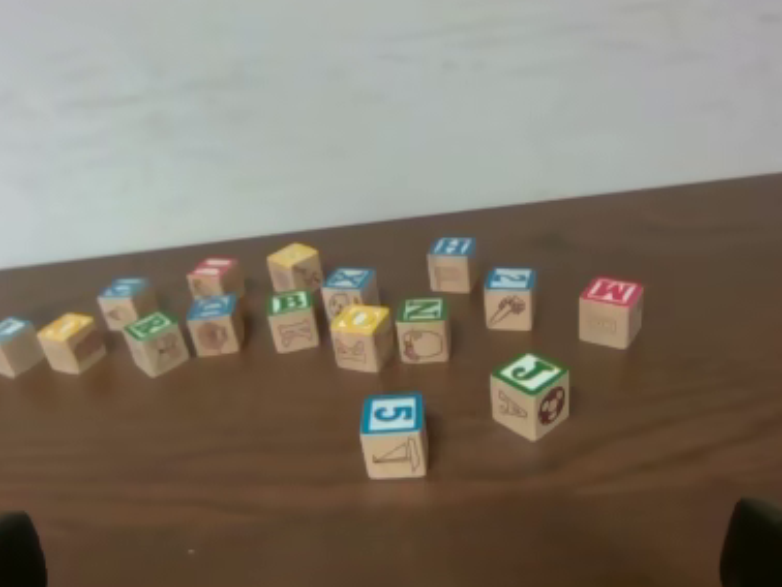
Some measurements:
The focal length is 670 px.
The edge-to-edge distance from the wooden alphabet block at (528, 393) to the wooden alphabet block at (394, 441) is 40 mm.
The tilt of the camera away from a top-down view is 61 degrees.
